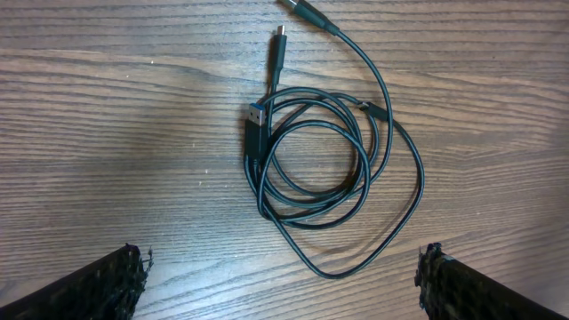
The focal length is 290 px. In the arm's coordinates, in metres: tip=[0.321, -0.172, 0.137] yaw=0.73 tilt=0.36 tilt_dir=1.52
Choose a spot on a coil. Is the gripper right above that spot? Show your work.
Coil: pixel (260, 178)
Spot straight below the gripper: (237, 166)
Offset right in the image ~ 0.016 m
Offset up in the image ~ -0.006 m
Image right, in the arm's axes = (cos(yaw), sin(yaw)) = (cos(0.73), sin(0.73)) = (0.745, 0.667)
Image up, in the arm's axes = (-sin(yaw), cos(yaw)) = (-0.667, 0.745)
Move = offset right * image right + offset up * image up = 0.016 * (0.745, 0.667) + (-0.006) * (-0.667, 0.745) = (0.016, 0.006) m
New position = tip + move = (0.321, -0.172) + (0.016, 0.006) = (0.337, -0.166) m
Length of the move = sqrt(0.016**2 + 0.006**2) = 0.017 m
Lined up (within 0.02 m)? 0.017 < 0.02, so yes
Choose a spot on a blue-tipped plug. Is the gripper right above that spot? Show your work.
Blue-tipped plug: pixel (255, 120)
Spot straight below the gripper: (237, 166)
Offset right in the image ~ 0.011 m
Offset up in the image ~ 0.039 m
Image right, in the arm's axes = (cos(yaw), sin(yaw)) = (cos(0.73), sin(0.73)) = (0.745, 0.667)
Image up, in the arm's axes = (-sin(yaw), cos(yaw)) = (-0.667, 0.745)
Move = offset right * image right + offset up * image up = 0.011 * (0.745, 0.667) + 0.039 * (-0.667, 0.745) = (-0.018, 0.036) m
New position = tip + move = (0.321, -0.172) + (-0.018, 0.036) = (0.303, -0.136) m
Length of the move = sqrt((-0.018)**2 + 0.036**2) = 0.040 m
Lined up (within 0.02 m)? 0.040 >= 0.02, so no
